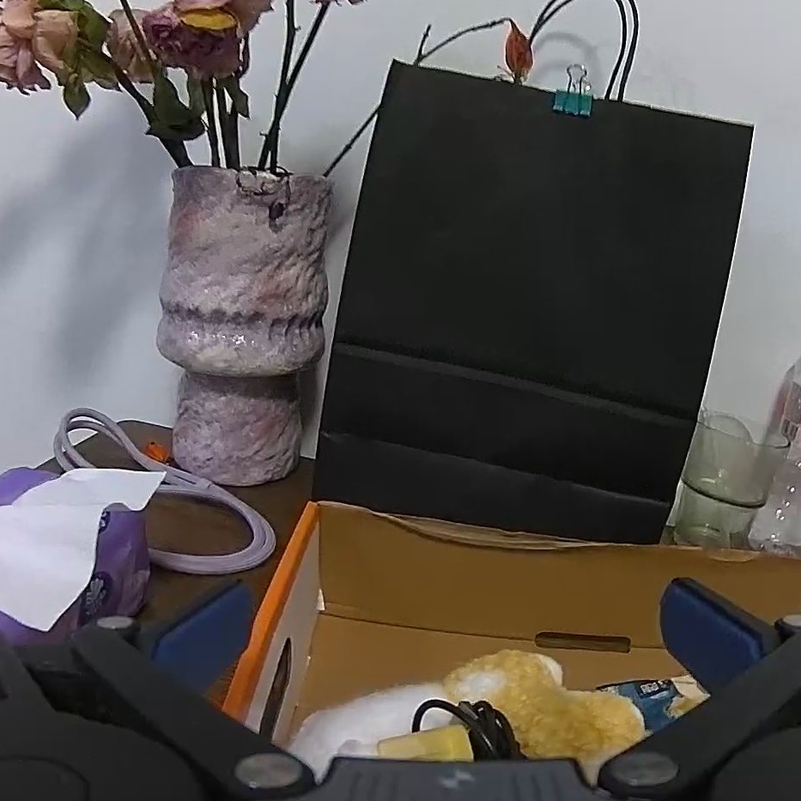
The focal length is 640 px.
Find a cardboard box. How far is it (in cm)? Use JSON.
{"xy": [373, 602], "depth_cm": 34.8}
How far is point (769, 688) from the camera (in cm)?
7.4
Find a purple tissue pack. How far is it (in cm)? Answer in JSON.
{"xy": [120, 586], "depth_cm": 28.2}
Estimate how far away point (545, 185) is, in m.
0.40
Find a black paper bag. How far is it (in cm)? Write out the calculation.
Position in the image: (536, 276)
Edge pixels: (344, 278), (713, 344)
Apparent size = √((713 − 344)² + (344 − 278)²) = 375 px
Actual size ≈ 24.9 cm
Distance from the camera = focal length × actual size ÷ apparent size = 640 × 24.9 ÷ 375 = 42.5 cm
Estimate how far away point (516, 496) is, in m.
0.45
